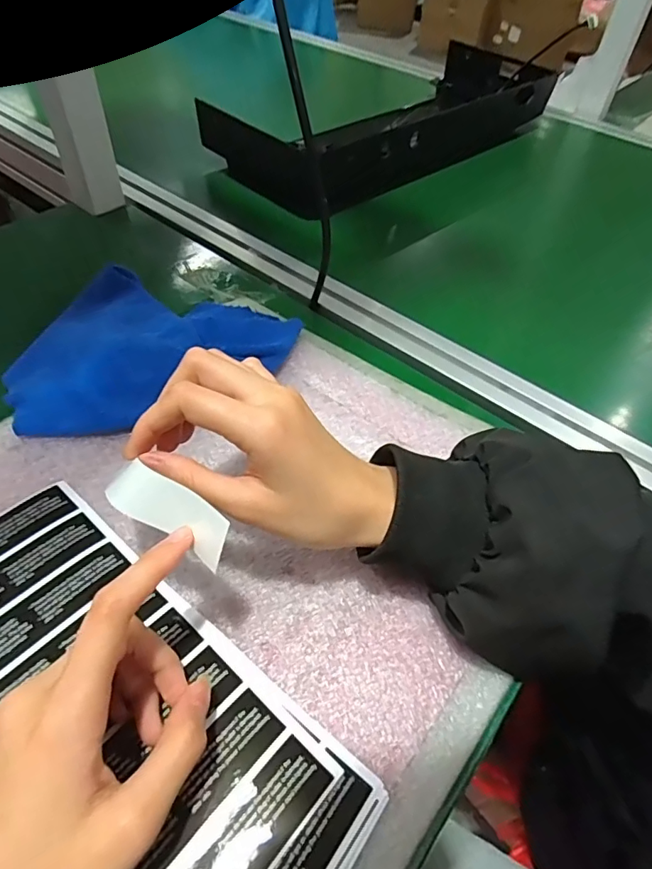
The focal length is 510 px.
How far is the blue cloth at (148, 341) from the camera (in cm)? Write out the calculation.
Edge pixels: (14, 433), (298, 320)
Physical size: about 23.5 cm
Size in pixels = sqrt((298 - 14)^2 + (433 - 320)^2) = 306 px
Distance from the camera = focal length * physical size / size in pixels = 510 * 23.5 / 306 = 39.2 cm
